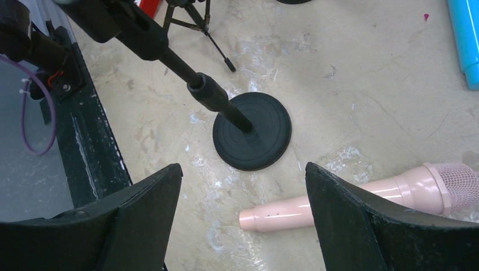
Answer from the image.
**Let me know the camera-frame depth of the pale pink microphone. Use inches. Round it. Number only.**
9

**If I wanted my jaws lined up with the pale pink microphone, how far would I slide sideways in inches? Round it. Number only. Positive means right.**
7

